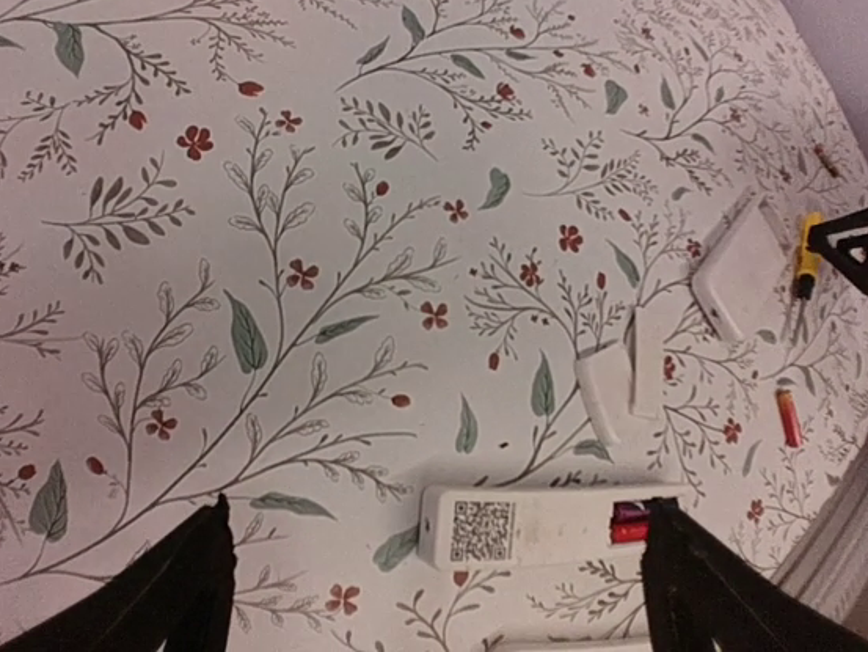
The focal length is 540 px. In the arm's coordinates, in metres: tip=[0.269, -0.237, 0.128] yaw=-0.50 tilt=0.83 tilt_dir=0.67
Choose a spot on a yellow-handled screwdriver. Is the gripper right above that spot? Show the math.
Yellow-handled screwdriver: pixel (809, 263)
Spot straight below the gripper: (319, 480)
Error right in the picture: about 0.378 m
Error up in the picture: about 0.135 m
Picture right, in the arm's axes = (cos(yaw), sin(yaw)) = (cos(-0.50), sin(-0.50)) = (0.878, -0.479)
Picture up, in the arm's axes = (-sin(yaw), cos(yaw)) = (0.479, 0.878)
Move = error right * picture right + error up * picture up = 0.378 * (0.878, -0.479) + 0.135 * (0.479, 0.878) = (0.397, -0.063) m
New position = tip + move = (0.269, -0.237) + (0.397, -0.063) = (0.666, -0.300) m
Length of the move = sqrt(0.397^2 + (-0.063)^2) = 0.402 m
Lined up (within 0.02 m)? 0.402 >= 0.02, so no
